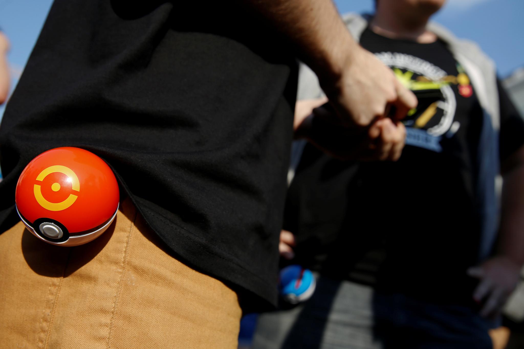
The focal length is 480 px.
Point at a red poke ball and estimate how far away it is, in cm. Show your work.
Position in the image: (67, 196)
Opposite edges: (15, 198), (119, 195)
Size in the image = √((119 - 15)² + (198 - 195)²) = 104 px
Real size ≈ 8.3 cm
Depth = focal length × real size / size in the image = 480 × 8.3 / 104 = 38.3 cm
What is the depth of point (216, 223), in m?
0.425
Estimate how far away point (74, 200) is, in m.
0.381
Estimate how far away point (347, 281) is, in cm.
82.7
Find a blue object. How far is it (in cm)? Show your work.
Position in the image: (296, 284)
Opposite edges: (294, 265), (298, 302)
Size in the image = √((298 - 294)² + (302 - 265)²) = 37 px
Real size ≈ 6.3 cm
Depth = focal length × real size / size in the image = 480 × 6.3 / 37 = 81.7 cm
